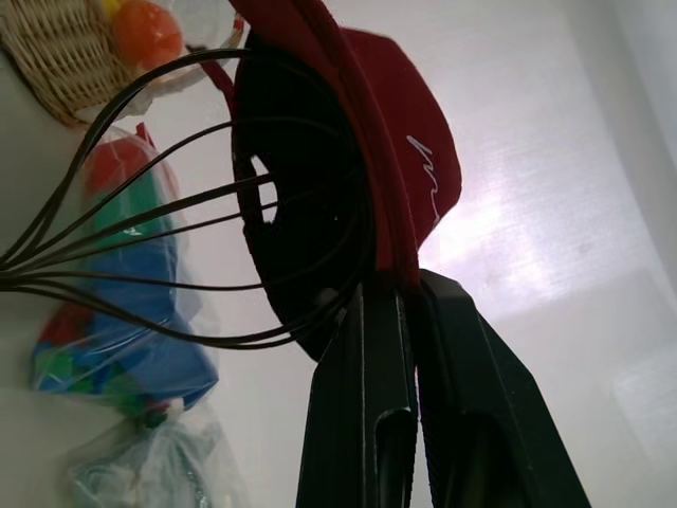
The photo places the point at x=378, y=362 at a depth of 0.066 m.
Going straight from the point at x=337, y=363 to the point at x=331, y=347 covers 0.005 m.
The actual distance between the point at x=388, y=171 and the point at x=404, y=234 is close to 0.013 m.
